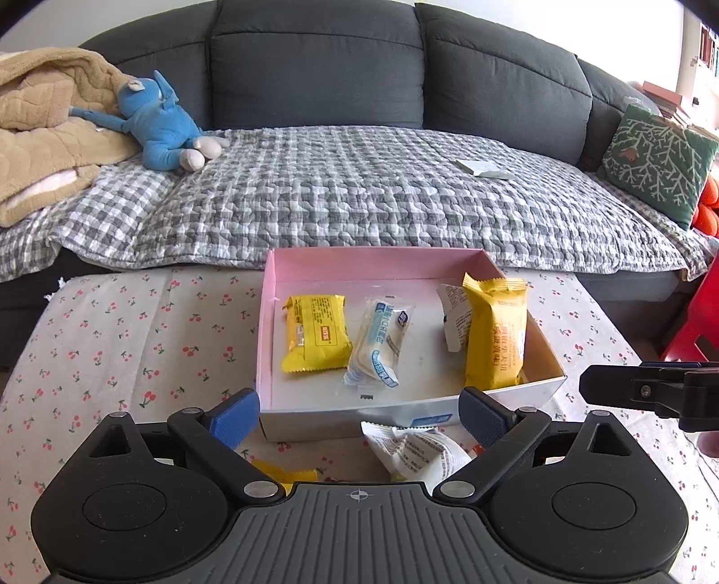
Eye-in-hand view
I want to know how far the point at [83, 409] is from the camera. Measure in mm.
225 millimeters
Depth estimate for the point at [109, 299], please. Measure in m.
0.330 meters
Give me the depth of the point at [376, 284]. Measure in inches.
15.0 inches
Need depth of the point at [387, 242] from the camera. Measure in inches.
16.0 inches
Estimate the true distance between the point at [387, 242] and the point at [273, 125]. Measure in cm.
53.2 centimeters
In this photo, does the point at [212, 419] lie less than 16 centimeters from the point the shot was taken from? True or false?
true
